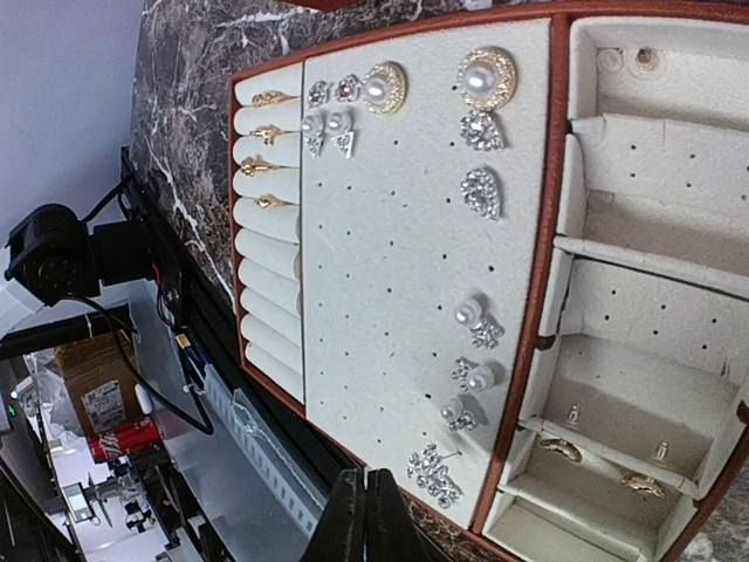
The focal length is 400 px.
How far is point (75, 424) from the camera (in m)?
0.599
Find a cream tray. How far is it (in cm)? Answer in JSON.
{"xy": [386, 269], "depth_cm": 11.7}
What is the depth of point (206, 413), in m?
0.360
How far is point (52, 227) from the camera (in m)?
0.279
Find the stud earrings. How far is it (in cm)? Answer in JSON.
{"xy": [480, 193], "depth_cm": 8.7}
